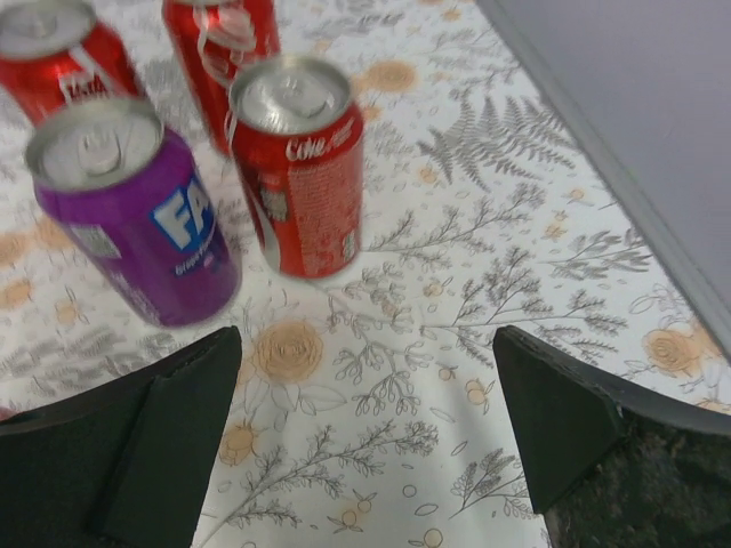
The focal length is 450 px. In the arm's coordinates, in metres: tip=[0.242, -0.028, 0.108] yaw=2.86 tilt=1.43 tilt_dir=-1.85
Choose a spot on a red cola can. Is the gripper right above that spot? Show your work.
Red cola can: at (298, 122)
Going straight down, the gripper lands at: (368, 417)
Offset right in the picture ≈ -0.030 m
Offset up in the picture ≈ 0.093 m
Picture right, in the arm's axes = (cos(yaw), sin(yaw)) = (cos(2.86), sin(2.86)) = (-0.961, 0.278)
Picture up, in the arm's axes = (-sin(yaw), cos(yaw)) = (-0.278, -0.961)
Move = offset right × picture right + offset up × picture up = -0.030 × (-0.961, 0.278) + 0.093 × (-0.278, -0.961) = (0.003, -0.098) m
Goal = tip + move = (0.242, -0.028) + (0.003, -0.098) = (0.245, -0.126) m
Length of the move = √(0.003² + (-0.098)²) = 0.098 m
Lined up (within 0.02 m)? 0.098 ≥ 0.02, so no
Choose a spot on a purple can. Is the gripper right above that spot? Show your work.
Purple can: at (115, 176)
Going straight down, the gripper lands at: (368, 417)
Offset right in the picture ≈ -0.098 m
Offset up in the picture ≈ 0.061 m
Picture right, in the arm's axes = (cos(yaw), sin(yaw)) = (cos(2.86), sin(2.86)) = (-0.961, 0.278)
Picture up, in the arm's axes = (-sin(yaw), cos(yaw)) = (-0.278, -0.961)
Move = offset right × picture right + offset up × picture up = -0.098 × (-0.961, 0.278) + 0.061 × (-0.278, -0.961) = (0.077, -0.086) m
Goal = tip + move = (0.242, -0.028) + (0.077, -0.086) = (0.319, -0.114) m
Length of the move = √(0.077² + (-0.086)²) = 0.115 m
Lined up (within 0.02 m)? 0.115 ≥ 0.02, so no
